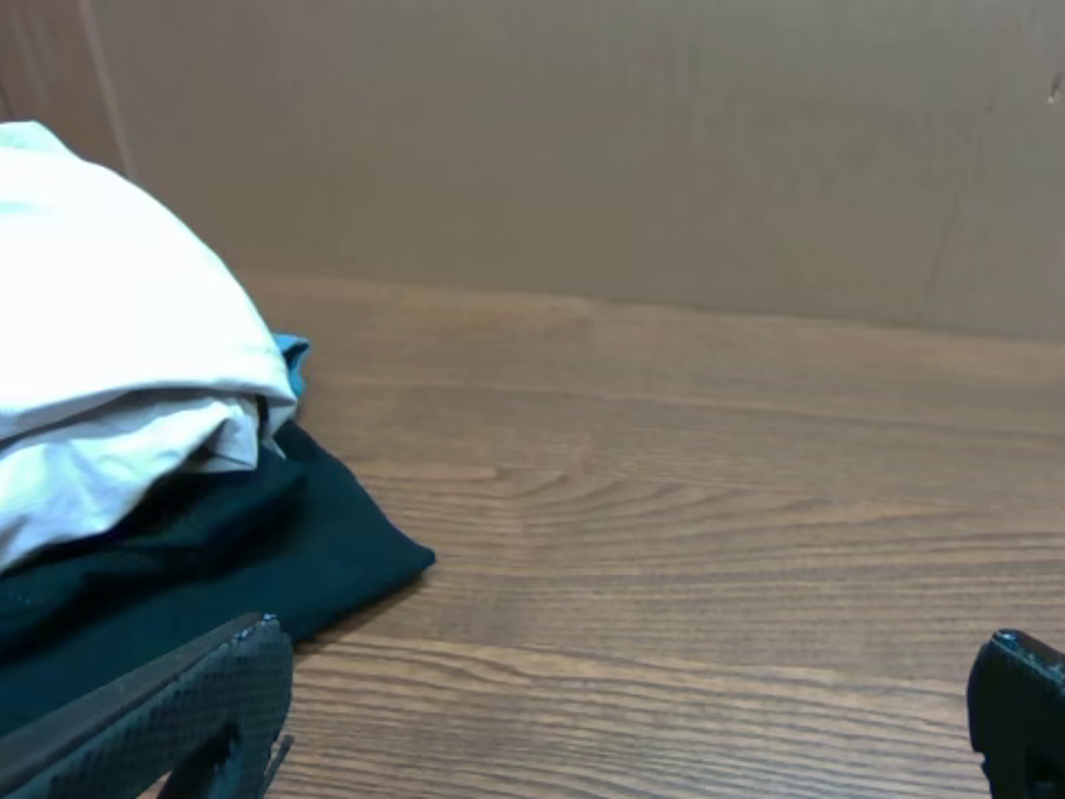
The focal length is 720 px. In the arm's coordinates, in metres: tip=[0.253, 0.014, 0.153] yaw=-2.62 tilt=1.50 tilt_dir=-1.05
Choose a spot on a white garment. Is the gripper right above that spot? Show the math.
White garment: pixel (105, 367)
Spot straight below the gripper: below the image
Error right in the image ≈ -0.175 m
Error up in the image ≈ 0.148 m
Image right, in the arm's axes = (cos(yaw), sin(yaw)) = (cos(-2.62), sin(-2.62)) = (-0.867, -0.498)
Image up, in the arm's axes = (-sin(yaw), cos(yaw)) = (0.498, -0.867)
Move = error right · image right + error up · image up = -0.175 · (-0.867, -0.498) + 0.148 · (0.498, -0.867) = (0.225, -0.041) m
New position = tip + move = (0.253, 0.014) + (0.225, -0.041) = (0.478, -0.027) m
Distance to move = √(0.225² + (-0.041)²) = 0.229 m
Lined up (within 0.02 m)? 0.229 ≥ 0.02, so no
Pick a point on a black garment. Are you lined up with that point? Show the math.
Black garment: pixel (271, 540)
Spot straight below the gripper: below the image
Error right in the image ≈ -0.138 m
Error up in the image ≈ 0.158 m
Image right, in the arm's axes = (cos(yaw), sin(yaw)) = (cos(-2.62), sin(-2.62)) = (-0.867, -0.498)
Image up, in the arm's axes = (-sin(yaw), cos(yaw)) = (0.498, -0.867)
Move = error right · image right + error up · image up = -0.138 · (-0.867, -0.498) + 0.158 · (0.498, -0.867) = (0.198, -0.068) m
New position = tip + move = (0.253, 0.014) + (0.198, -0.068) = (0.451, -0.054) m
Distance to move = √(0.198² + (-0.068)²) = 0.209 m
Lined up (within 0.02 m)? 0.209 ≥ 0.02, so no
